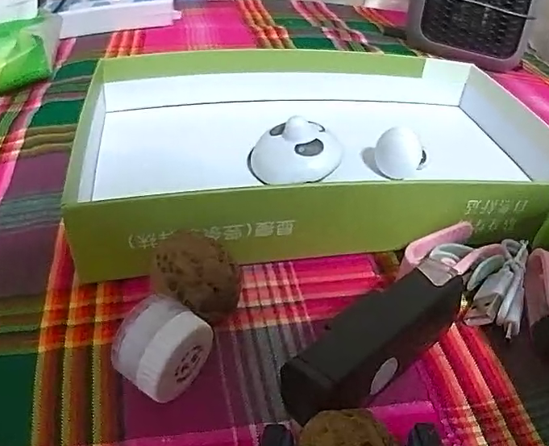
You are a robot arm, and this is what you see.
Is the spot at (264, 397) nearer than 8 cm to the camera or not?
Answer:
no
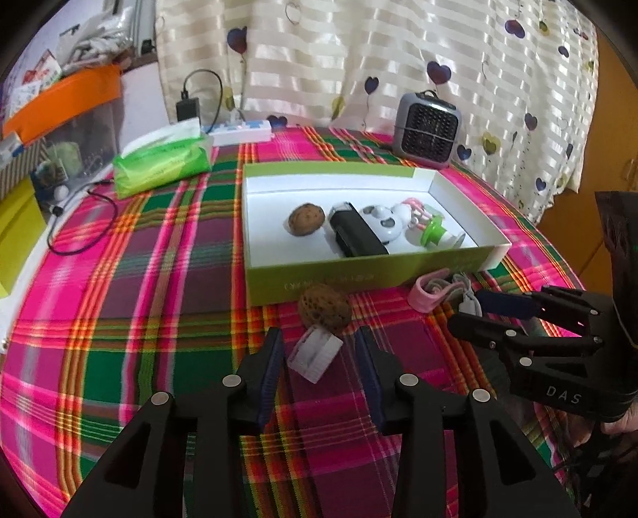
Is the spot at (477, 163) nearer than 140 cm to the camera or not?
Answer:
yes
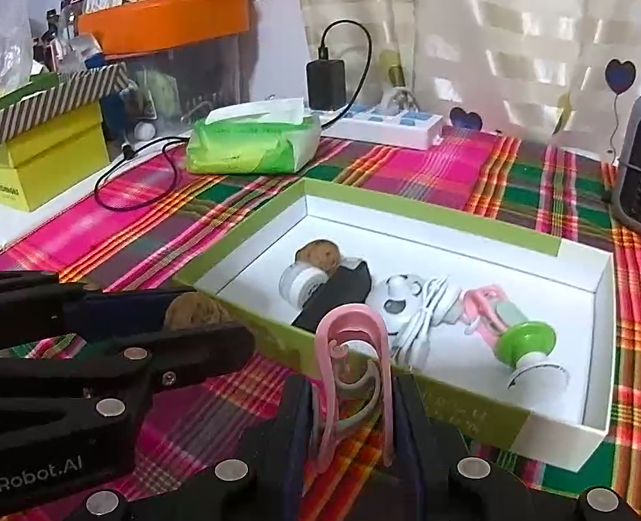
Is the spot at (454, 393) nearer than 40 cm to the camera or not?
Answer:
yes
